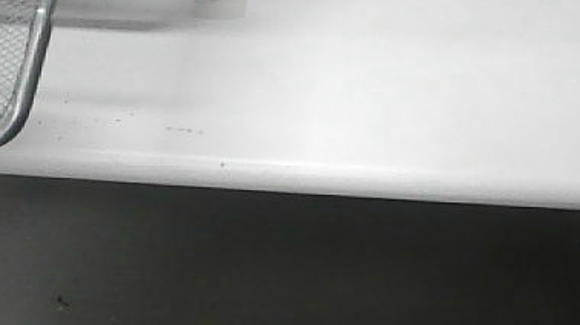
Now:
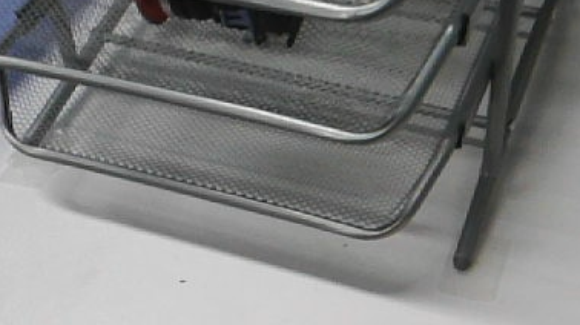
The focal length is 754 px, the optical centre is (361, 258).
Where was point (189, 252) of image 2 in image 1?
out of view
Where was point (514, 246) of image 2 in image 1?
out of view
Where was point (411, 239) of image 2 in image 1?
out of view
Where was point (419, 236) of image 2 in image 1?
out of view
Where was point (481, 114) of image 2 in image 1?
out of view
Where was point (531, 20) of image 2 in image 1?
out of view
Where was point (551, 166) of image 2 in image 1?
out of view
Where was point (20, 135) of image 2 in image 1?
out of view
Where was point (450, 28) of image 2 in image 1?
out of view
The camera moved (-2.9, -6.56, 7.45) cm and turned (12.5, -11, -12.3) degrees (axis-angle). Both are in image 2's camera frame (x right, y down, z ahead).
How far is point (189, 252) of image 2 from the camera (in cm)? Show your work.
Match in image 1: out of view, so can't triangulate
Depth by eye ≈ 42.6 cm
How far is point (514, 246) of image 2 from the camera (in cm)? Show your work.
Match in image 1: out of view, so can't triangulate
Depth by eye ≈ 40.8 cm
